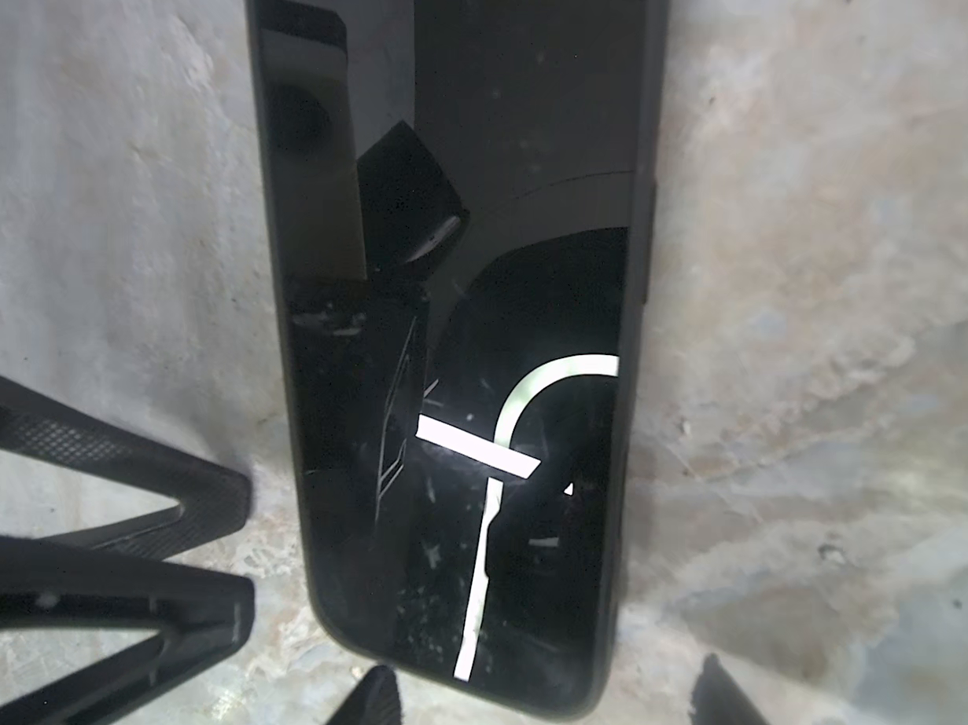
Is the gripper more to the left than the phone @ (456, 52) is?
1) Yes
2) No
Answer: 2
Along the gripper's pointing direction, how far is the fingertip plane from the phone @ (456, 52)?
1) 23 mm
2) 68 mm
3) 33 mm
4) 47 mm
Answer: 4
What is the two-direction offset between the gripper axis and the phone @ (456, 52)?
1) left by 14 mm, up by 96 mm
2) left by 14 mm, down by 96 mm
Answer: 1
